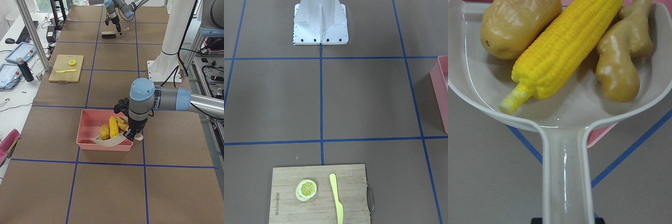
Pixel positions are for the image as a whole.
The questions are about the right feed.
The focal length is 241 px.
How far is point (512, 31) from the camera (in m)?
0.20
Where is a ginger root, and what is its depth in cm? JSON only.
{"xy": [622, 53], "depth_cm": 21.7}
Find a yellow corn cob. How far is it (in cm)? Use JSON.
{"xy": [571, 43], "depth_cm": 20.7}
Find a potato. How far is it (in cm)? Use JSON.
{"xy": [520, 16], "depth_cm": 20.4}
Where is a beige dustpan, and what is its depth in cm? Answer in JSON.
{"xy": [478, 74], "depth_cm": 22.7}
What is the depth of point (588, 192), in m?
0.14
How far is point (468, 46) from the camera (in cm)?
23.5
